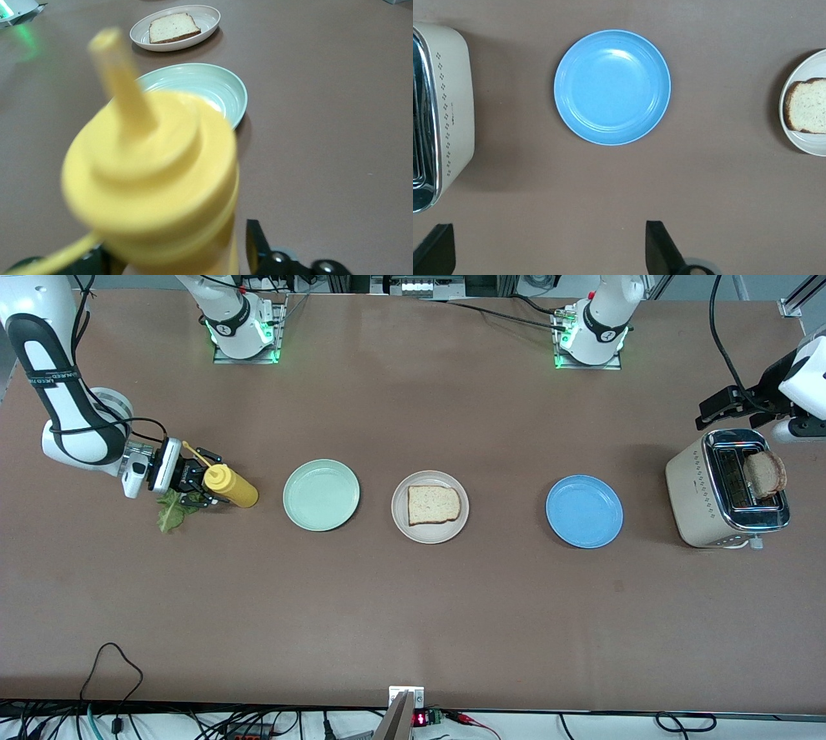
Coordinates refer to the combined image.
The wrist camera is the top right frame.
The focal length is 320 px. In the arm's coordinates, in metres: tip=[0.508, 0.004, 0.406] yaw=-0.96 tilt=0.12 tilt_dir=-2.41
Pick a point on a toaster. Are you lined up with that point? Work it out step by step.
Toaster: at (449, 113)
Where the gripper would land: (562, 97)
Offset right in the image ≈ -0.151 m
Offset up in the image ≈ 0.003 m
Image right, in the arm's axes = (cos(yaw), sin(yaw)) = (cos(-0.96), sin(-0.96)) = (0.574, -0.819)
Image up, in the arm's axes = (-sin(yaw), cos(yaw)) = (0.819, 0.574)
Move = offset right · image right + offset up · image up = -0.151 · (0.574, -0.819) + 0.003 · (0.819, 0.574) = (-0.084, 0.125) m
Target = tip + move = (0.508, 0.004) + (-0.084, 0.125) = (0.424, 0.129) m
Distance to move = √((-0.084)² + 0.125²) = 0.151 m
Lined up (within 0.02 m)? 0.151 ≥ 0.02, so no
